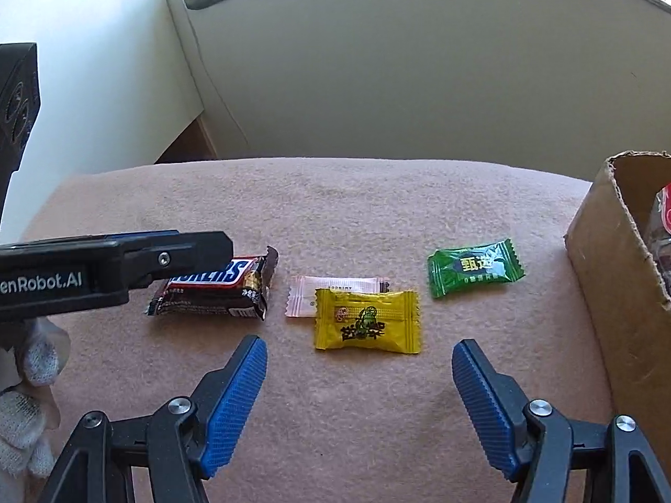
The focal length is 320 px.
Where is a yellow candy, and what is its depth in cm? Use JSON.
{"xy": [350, 319], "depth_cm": 13.7}
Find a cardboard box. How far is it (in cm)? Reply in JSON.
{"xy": [626, 315], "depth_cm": 9.2}
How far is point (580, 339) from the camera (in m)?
0.12
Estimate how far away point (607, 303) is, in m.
0.11
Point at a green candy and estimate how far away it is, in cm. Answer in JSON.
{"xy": [463, 267], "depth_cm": 15.0}
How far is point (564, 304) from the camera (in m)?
0.14
